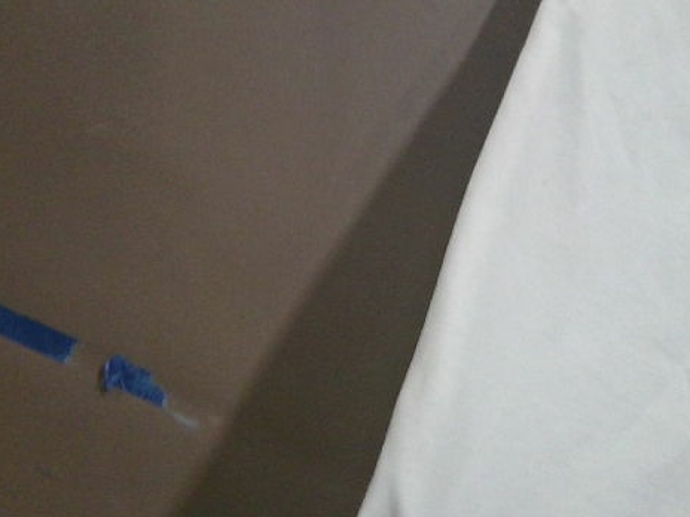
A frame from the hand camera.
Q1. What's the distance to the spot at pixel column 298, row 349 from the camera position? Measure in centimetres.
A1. roughly 24.3 cm

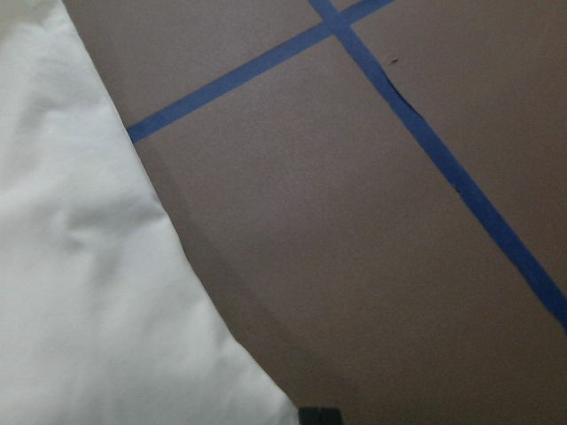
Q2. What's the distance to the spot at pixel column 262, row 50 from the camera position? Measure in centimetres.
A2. roughly 22.5 cm

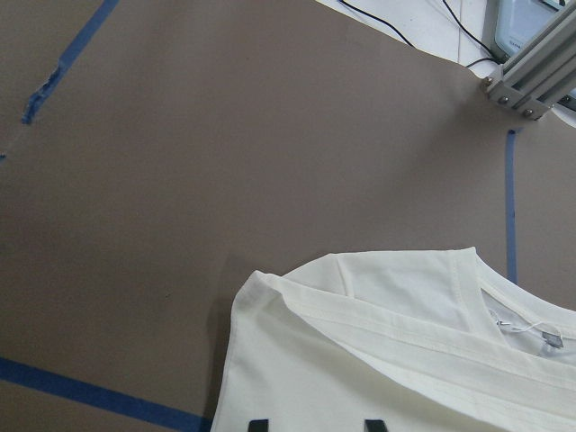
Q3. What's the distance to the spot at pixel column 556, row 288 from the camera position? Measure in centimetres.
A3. roughly 37.0 cm

